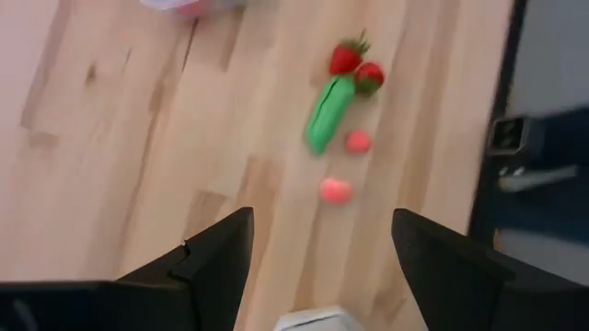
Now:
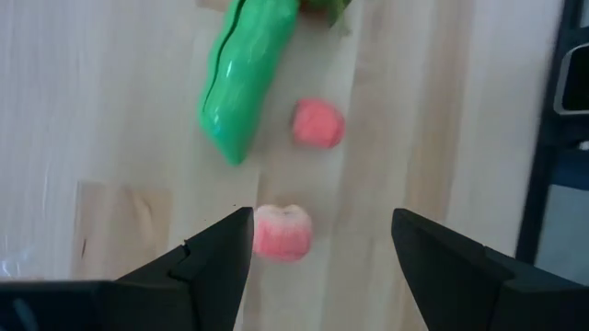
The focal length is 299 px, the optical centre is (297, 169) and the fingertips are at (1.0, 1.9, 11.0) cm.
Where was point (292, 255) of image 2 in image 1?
[339, 204]
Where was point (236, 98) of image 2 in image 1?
[325, 125]
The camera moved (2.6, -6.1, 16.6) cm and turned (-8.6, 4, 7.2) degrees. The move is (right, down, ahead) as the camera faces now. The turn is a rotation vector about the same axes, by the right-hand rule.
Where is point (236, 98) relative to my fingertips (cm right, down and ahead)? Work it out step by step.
Match in image 1: (325, 125)
Lens distortion: small
With the camera's turn undone = (325, 125) rotated by (8.6, -4, -7.2) degrees = (296, 76)
Shift in x = 296 − 236 = 60 px
Pixels from centre = 296 − 297 = -1 px
Depth = (focal length × move right − pixels from centre × move ahead) / shift = (299 × 2.6 − (-1) × 16.6) / 60 = (777.4 − (-16.6)) / 60 = 794 / 60 = 13.2 cm
Right of the camera = (x − centre x) × depth / focal length = (236 − 297) × 13.2 / 299 = -2.7 cm
Down from the camera = (y − centre y) × depth / focal length = (98 − 169) × 13.2 / 299 = -3.1 cm
From the fingertips = (right, down, depth) − fingertips = (-2.7, -3.1, 13.2) − (1.0, 1.9, 11.0) = (-3.7, -5.0, 2.2) cm
Between the fingers? no
